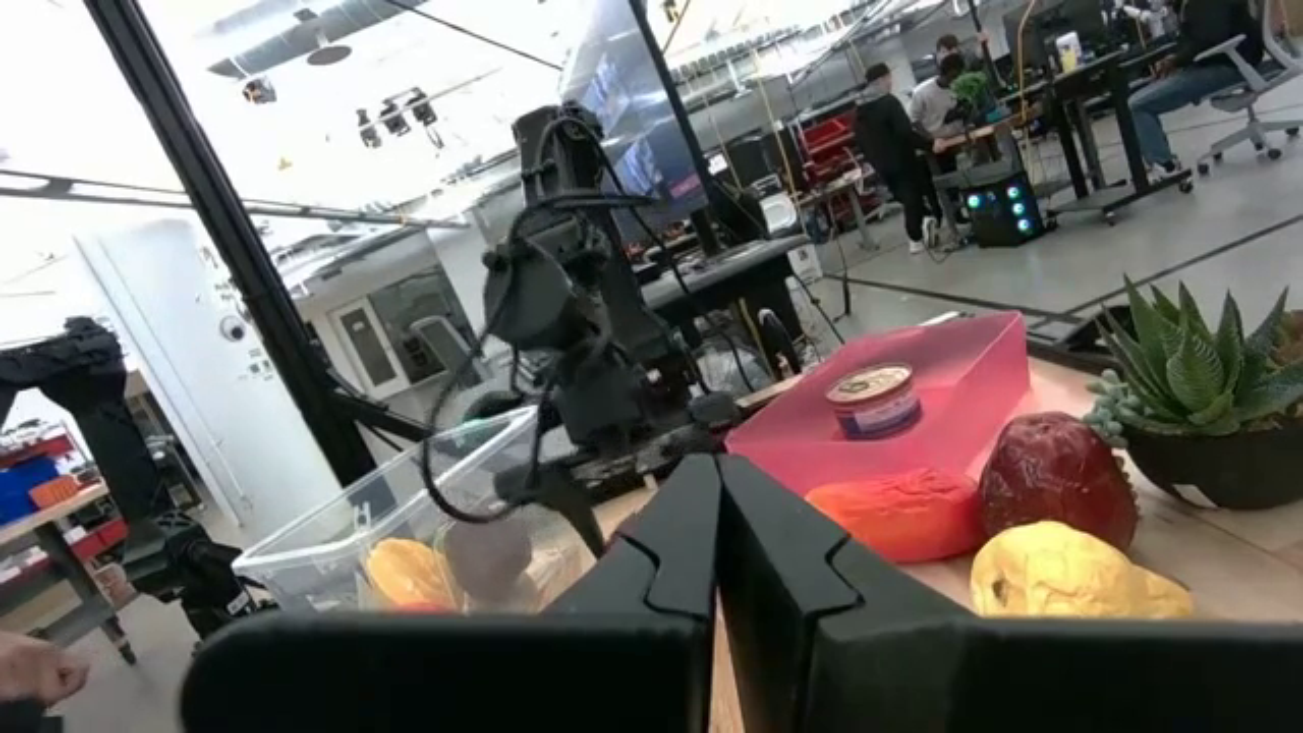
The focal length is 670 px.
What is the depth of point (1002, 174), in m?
4.198
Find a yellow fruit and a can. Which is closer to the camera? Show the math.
Yellow fruit: pixel (1051, 571), depth ~ 29.3 cm
Can: pixel (876, 404), depth ~ 60.6 cm
Depths: 29.3 < 60.6
Closer to the camera: yellow fruit
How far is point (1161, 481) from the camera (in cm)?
38.0
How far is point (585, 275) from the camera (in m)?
0.519
